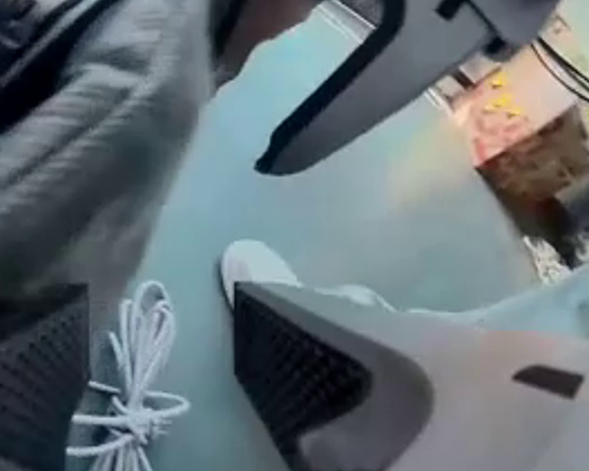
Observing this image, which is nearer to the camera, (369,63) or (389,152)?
(369,63)

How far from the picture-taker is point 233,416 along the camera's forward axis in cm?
47.6

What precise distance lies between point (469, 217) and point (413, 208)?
0.382 meters

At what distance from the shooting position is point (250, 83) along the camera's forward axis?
0.711 m

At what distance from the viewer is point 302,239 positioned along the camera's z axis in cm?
66.8

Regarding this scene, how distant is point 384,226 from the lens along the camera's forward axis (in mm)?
859

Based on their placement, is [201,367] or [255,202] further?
[255,202]

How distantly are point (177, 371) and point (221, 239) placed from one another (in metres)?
0.211

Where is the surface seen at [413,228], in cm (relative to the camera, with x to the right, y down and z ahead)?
(31.3, -0.9, 94.6)

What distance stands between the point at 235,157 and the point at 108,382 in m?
0.429

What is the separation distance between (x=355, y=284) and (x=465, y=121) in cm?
120.4

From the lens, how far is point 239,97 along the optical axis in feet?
2.214

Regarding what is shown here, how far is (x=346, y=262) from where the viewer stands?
72.9 centimetres

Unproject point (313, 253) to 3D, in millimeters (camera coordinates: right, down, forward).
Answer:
(36, 34, 675)

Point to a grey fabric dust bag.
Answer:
[50, 164]

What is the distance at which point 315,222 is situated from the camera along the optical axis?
705 millimetres

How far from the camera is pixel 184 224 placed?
0.514 m
